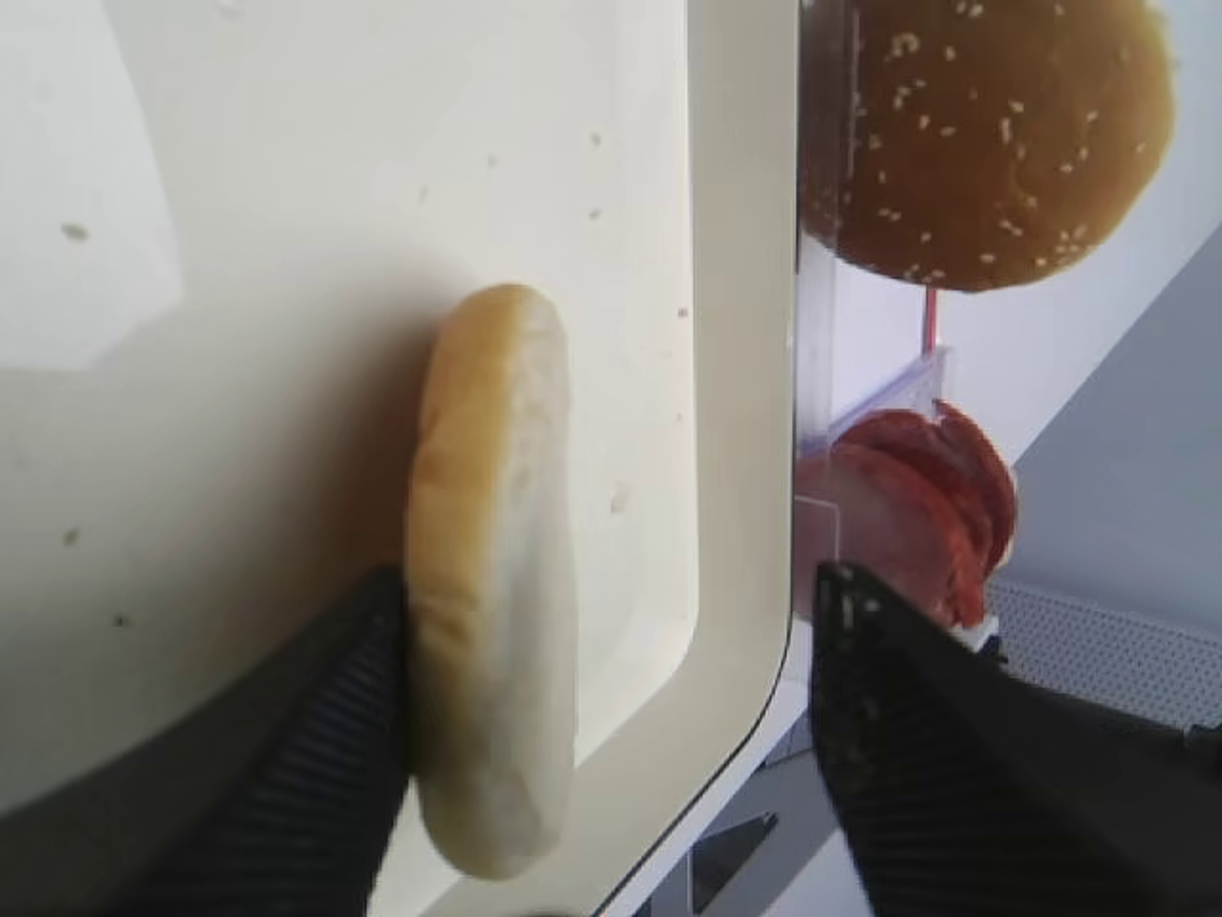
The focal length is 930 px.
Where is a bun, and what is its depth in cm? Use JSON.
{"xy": [986, 134], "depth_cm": 20.9}
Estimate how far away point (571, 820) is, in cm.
21.4
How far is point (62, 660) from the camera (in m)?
0.122
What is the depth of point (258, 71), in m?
0.130
